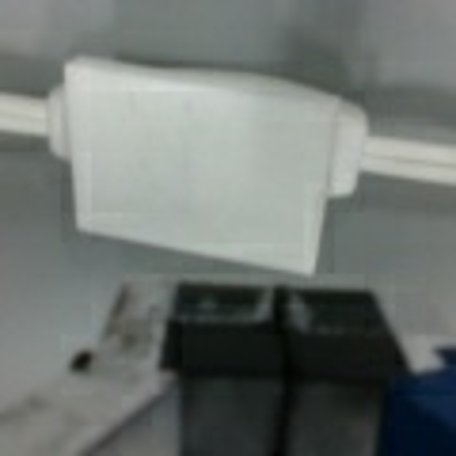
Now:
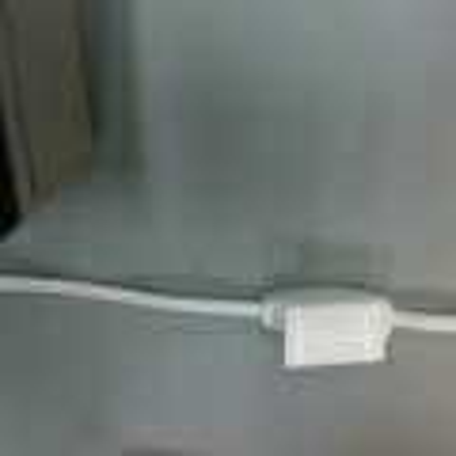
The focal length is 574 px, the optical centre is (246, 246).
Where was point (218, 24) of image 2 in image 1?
out of view
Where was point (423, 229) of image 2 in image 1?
out of view
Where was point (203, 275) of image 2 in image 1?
out of view
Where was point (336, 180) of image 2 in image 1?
out of view
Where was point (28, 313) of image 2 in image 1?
out of view
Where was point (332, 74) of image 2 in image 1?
out of view
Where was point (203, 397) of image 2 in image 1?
out of view
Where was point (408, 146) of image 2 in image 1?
out of view
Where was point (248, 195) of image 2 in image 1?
out of view
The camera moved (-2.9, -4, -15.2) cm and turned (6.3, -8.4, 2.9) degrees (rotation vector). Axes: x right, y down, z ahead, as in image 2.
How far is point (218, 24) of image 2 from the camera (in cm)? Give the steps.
In image 1: out of view, so can't triangulate
Depth by eye ≈ 22.5 cm
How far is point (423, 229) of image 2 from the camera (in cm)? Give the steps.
In image 1: out of view, so can't triangulate
Depth by eye ≈ 25.2 cm
